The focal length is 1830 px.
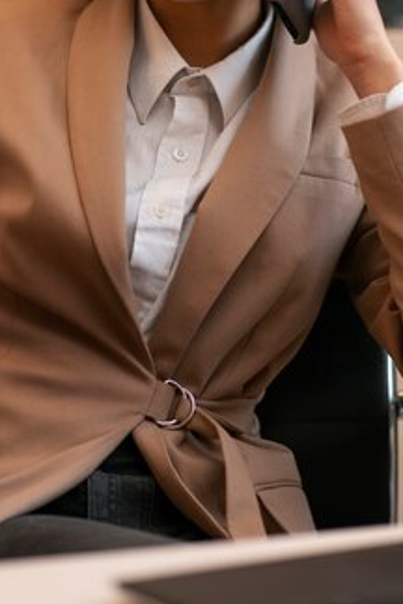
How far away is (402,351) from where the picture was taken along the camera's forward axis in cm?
160

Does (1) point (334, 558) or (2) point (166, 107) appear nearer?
(1) point (334, 558)

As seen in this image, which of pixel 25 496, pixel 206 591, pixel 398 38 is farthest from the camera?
pixel 398 38

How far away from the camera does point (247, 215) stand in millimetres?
1572

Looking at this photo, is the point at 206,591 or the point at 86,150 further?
the point at 86,150

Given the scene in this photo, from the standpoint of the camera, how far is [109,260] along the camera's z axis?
1.53 meters

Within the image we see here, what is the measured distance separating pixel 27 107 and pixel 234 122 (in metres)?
0.19

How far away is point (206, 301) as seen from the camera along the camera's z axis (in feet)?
5.12

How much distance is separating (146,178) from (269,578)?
81cm

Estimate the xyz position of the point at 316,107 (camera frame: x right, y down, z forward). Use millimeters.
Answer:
(105, -179, 1676)

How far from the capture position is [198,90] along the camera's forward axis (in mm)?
1634

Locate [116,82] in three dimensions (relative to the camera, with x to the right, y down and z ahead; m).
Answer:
(-0.07, -0.19, 1.60)

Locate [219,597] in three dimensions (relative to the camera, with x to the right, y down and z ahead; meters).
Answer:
(0.01, 0.13, 0.81)

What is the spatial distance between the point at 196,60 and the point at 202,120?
0.22 feet

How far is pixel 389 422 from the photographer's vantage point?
5.71 ft

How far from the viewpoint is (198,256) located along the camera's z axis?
1.56m

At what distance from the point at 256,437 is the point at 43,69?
0.38 metres

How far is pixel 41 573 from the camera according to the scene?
86 centimetres

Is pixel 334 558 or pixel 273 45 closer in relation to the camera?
pixel 334 558

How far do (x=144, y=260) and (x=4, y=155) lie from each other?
151 mm

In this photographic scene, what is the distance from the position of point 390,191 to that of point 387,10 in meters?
0.93

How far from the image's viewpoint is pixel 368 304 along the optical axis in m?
1.66

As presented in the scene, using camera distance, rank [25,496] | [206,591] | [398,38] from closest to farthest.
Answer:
[206,591]
[25,496]
[398,38]
